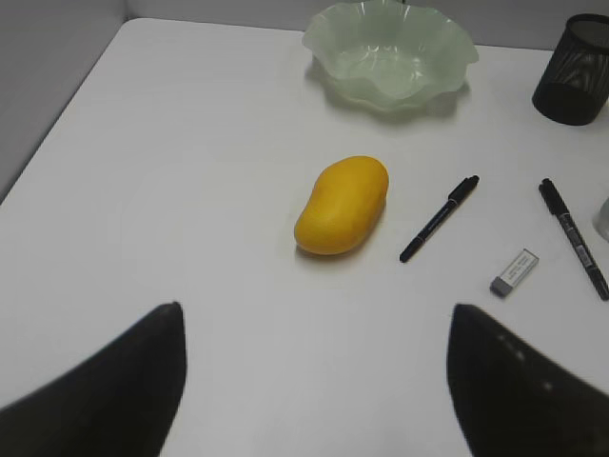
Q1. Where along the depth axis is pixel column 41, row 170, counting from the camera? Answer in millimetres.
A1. around 474 mm

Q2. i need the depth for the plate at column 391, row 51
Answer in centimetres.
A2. around 63.8 cm

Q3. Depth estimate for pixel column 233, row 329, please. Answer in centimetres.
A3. around 37.1 cm

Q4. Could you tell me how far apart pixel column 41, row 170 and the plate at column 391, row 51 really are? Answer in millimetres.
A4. around 451 mm

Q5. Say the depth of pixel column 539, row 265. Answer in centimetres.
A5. around 43.1 cm

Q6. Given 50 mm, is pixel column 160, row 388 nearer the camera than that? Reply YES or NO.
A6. NO

